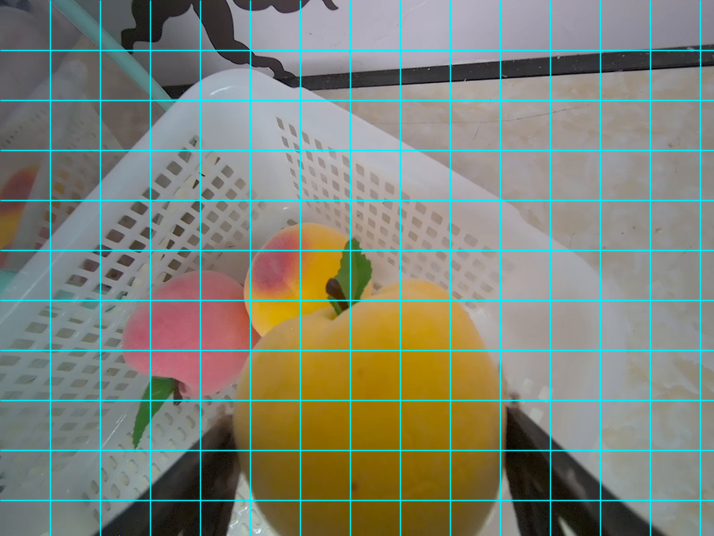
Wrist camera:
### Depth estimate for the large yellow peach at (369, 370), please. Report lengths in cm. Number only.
7.8

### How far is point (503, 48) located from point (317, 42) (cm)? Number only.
18.9

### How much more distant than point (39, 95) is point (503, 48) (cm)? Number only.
11.0

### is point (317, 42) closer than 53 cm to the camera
Yes.

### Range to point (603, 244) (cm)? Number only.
22.5

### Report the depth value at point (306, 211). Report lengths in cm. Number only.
26.1

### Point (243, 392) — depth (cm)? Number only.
8.9

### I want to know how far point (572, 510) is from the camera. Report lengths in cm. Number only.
6.7

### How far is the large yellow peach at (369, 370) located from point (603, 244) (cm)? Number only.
24.5

